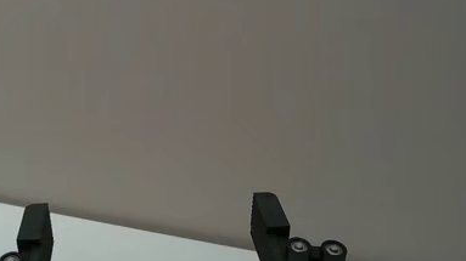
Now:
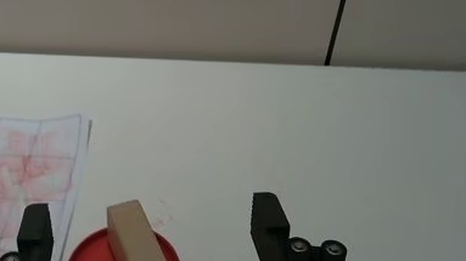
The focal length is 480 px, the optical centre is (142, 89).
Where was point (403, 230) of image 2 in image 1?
out of view
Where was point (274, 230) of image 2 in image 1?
on the gripper
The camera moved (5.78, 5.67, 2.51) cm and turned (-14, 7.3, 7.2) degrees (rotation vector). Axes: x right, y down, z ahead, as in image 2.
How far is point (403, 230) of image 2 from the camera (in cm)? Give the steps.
Match in image 1: out of view, so can't triangulate
Depth ≈ 31.2 cm
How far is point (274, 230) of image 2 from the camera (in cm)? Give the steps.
Match in image 1: it moves with the camera, so can't triangulate
Depth ≈ 15.7 cm
